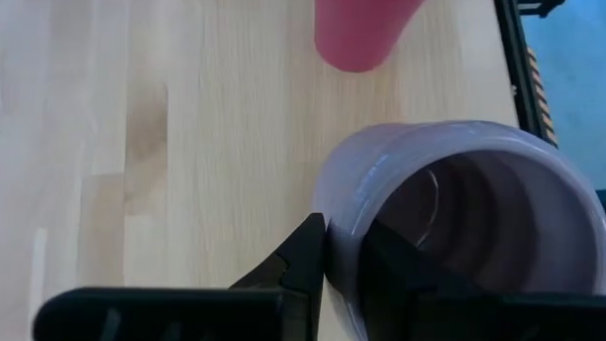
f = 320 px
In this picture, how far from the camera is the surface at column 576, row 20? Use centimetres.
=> roughly 126.6 centimetres
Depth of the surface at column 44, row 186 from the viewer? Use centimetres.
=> roughly 35.9 centimetres
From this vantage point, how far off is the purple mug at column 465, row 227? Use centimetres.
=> roughly 14.3 centimetres
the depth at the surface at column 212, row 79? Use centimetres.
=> roughly 23.4 centimetres
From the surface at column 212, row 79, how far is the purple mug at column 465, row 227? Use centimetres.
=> roughly 19.0 centimetres
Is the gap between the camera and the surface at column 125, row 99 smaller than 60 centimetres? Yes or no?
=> yes
